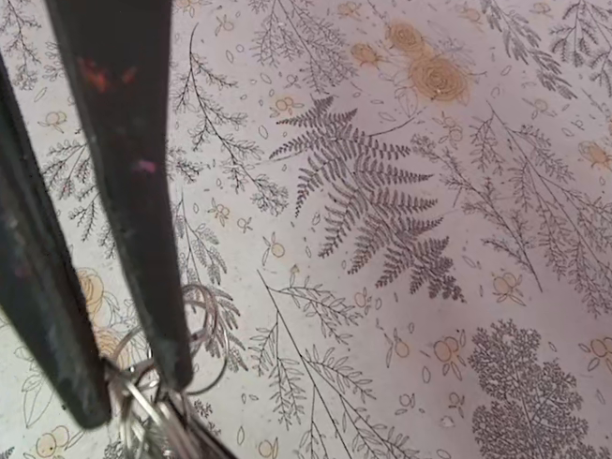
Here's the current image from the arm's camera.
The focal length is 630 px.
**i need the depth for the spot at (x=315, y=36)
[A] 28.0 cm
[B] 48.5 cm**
B

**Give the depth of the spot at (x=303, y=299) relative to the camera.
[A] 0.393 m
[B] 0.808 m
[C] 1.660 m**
A

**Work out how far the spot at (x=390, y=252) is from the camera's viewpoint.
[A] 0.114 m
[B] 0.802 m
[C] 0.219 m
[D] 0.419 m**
D

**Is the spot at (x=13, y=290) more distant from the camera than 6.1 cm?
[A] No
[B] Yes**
B

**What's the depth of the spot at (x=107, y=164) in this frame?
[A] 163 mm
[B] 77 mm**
B

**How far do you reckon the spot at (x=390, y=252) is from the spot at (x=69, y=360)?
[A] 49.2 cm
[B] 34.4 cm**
B

